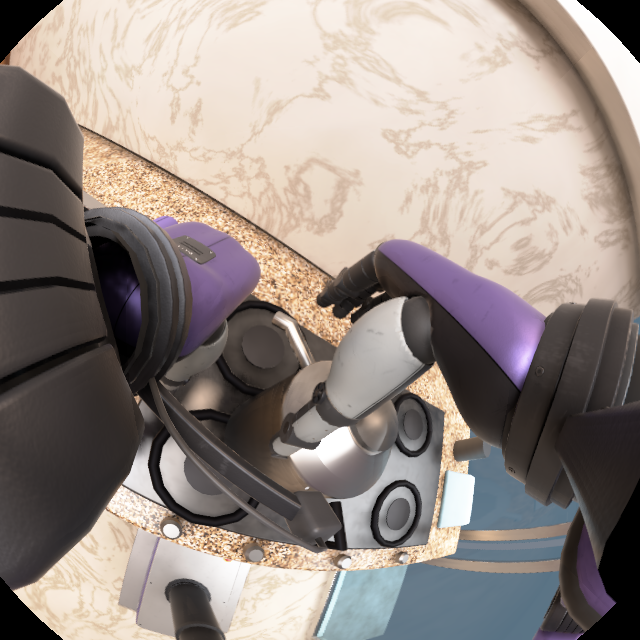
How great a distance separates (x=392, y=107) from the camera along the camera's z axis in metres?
0.349

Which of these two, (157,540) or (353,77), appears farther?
(157,540)

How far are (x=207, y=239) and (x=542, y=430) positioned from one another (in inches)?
9.79

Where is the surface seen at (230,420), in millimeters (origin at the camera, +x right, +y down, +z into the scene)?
(-155, 174, 385)

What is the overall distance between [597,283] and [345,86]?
2.968 feet

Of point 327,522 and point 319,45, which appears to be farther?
point 319,45

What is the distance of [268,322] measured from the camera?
1.853ft

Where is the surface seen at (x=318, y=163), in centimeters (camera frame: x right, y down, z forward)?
(-0.3, -36.0, 49.0)

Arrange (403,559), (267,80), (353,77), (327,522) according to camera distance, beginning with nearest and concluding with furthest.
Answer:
1. (327,522)
2. (353,77)
3. (267,80)
4. (403,559)

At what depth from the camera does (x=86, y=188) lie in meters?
0.400

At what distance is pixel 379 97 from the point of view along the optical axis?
1.113 ft

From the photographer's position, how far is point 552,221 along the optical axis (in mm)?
385

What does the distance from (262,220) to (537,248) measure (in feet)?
2.526

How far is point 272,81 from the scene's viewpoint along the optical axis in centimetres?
34.6

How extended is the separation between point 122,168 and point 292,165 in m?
0.559

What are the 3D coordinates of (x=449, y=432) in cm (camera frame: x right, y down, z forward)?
(49.7, 43.2, 79.1)

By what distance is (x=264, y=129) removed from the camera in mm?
443

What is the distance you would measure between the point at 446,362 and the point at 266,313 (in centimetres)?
50.8

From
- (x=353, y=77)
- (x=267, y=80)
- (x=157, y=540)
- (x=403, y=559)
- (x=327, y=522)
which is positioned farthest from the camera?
(x=157, y=540)

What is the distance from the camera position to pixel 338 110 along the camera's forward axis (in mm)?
382

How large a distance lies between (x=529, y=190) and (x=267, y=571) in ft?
6.448

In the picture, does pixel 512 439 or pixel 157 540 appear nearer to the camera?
pixel 512 439

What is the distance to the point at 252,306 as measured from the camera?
54.7 centimetres
